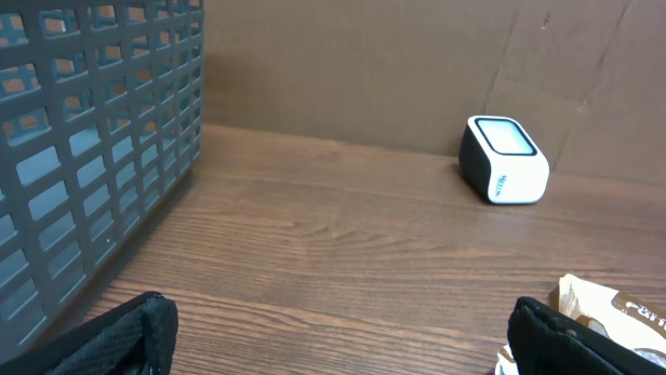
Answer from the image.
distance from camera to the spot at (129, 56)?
Approximately 253 millimeters.
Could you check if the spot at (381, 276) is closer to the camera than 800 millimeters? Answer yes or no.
Yes.
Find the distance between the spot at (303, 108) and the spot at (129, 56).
Approximately 371 millimeters.
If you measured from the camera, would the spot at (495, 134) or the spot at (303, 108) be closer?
The spot at (495, 134).
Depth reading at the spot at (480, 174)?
Approximately 486 millimeters.
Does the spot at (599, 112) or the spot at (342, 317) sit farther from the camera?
The spot at (599, 112).
